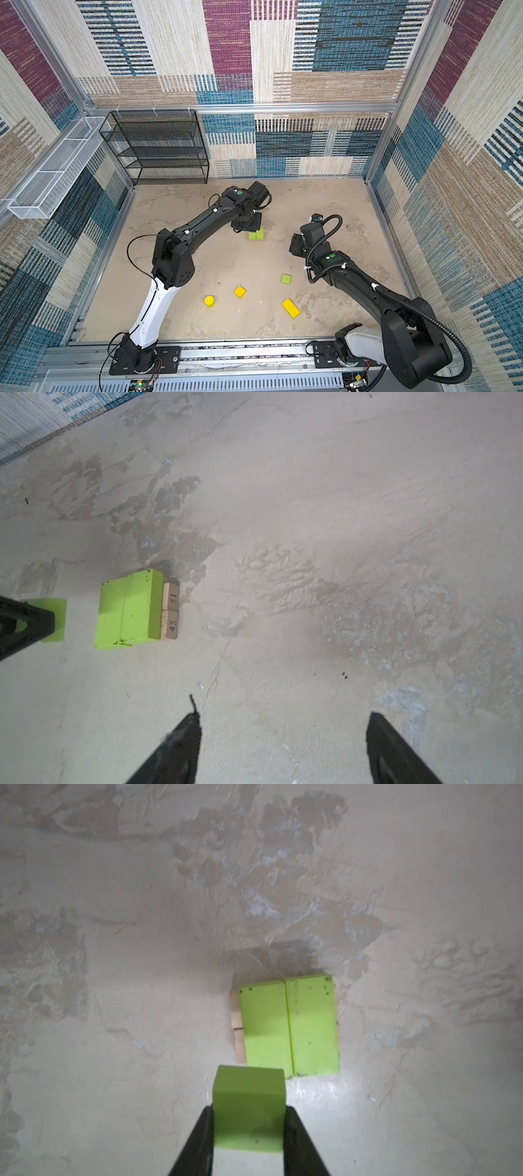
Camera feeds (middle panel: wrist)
Q: Would you say the tower @ (129, 608) is less than 37 centimeters from the gripper's fingertips?
A) No B) Yes
A: B)
